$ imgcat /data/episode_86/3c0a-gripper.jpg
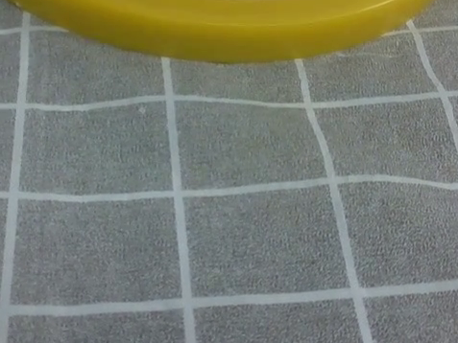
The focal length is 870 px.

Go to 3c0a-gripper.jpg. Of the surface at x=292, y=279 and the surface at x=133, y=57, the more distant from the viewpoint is the surface at x=133, y=57.
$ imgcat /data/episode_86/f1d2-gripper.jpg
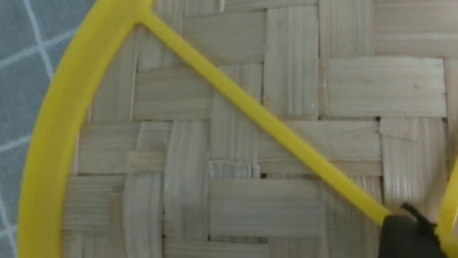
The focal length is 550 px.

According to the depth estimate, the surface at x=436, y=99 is 14cm from the camera.
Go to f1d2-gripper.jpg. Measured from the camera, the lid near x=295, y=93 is 15cm away.
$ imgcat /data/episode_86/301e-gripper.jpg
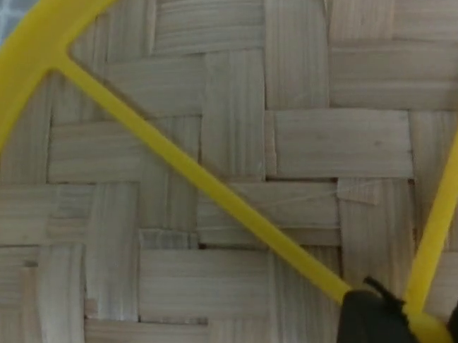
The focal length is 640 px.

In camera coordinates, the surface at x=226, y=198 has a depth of 15cm.
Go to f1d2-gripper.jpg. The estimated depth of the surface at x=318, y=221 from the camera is 14cm.
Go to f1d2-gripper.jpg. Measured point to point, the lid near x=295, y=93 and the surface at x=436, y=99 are 4cm apart.
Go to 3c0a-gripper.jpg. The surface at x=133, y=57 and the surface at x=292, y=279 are 10cm apart.
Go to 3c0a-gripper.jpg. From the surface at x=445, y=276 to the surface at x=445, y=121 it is 7cm.
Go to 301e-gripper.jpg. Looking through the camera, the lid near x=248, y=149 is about 15cm away.
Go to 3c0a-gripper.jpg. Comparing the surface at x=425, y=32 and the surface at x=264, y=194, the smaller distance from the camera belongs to the surface at x=264, y=194.
